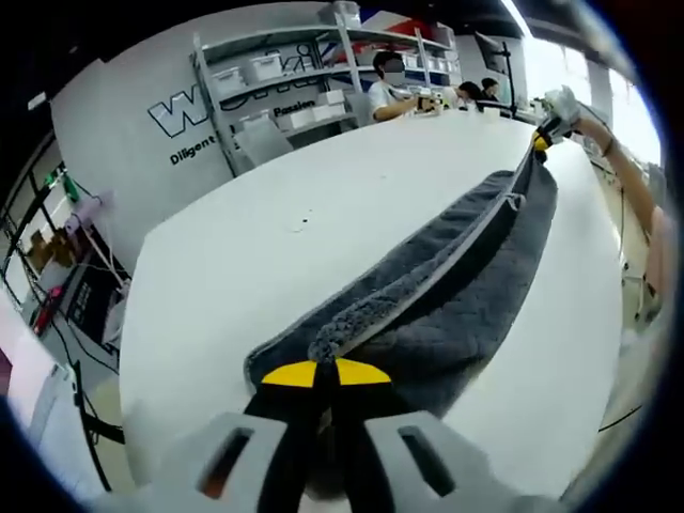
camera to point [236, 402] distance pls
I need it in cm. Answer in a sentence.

The range from the camera to point [236, 402] is 19.6cm.

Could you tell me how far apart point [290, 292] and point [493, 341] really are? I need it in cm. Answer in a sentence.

The 3D distance between point [290, 292] and point [493, 341] comes to 26.1cm.

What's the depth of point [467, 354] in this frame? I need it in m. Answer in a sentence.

From the viewpoint of this photo, point [467, 354] is 0.164m away.

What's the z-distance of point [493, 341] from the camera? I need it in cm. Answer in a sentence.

Point [493, 341] has a depth from the camera of 17.1cm.

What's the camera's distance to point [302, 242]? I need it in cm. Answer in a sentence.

The distance from the camera to point [302, 242] is 39.2cm.

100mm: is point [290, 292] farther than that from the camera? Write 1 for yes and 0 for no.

1

